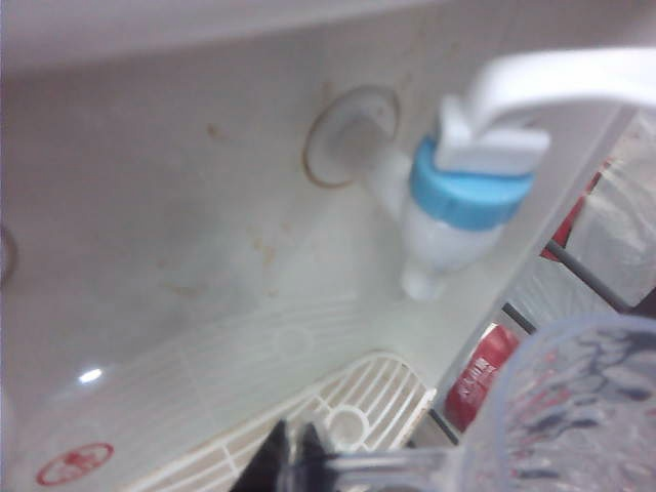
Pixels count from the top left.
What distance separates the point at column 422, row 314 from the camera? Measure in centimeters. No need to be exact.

24

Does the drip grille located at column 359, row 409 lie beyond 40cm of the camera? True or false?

False.

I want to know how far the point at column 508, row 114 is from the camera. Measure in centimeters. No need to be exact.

8

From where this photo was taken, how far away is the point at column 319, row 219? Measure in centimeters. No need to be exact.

15

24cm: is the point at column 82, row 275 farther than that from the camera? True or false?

False.

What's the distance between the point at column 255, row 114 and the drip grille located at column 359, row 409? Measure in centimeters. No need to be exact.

20

